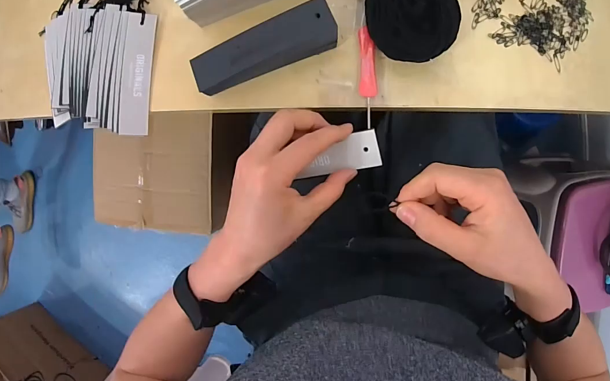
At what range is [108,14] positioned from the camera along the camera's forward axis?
306mm

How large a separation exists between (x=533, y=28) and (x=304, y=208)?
27.3cm

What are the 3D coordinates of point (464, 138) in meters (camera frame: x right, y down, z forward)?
(0.185, -0.058, 0.381)

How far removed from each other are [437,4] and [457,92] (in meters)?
0.082

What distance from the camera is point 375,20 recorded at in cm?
26.4

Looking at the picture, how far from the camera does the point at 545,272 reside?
22.1 cm

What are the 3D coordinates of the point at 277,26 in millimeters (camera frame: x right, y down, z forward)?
(-24, -129, 260)

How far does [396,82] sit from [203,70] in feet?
0.546

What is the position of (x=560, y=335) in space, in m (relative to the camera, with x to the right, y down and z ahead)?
(0.219, 0.141, 0.237)

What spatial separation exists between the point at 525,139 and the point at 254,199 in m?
0.955

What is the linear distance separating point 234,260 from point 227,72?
15.3 cm

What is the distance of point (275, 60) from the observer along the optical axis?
0.272 metres

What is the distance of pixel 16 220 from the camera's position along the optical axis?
1.138m

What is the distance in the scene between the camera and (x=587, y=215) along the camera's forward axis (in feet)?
1.663

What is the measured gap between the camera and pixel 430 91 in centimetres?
28.9

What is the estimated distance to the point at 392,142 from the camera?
1.581 feet

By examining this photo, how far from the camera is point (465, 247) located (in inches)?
8.89

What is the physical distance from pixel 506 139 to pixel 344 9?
82.6 cm
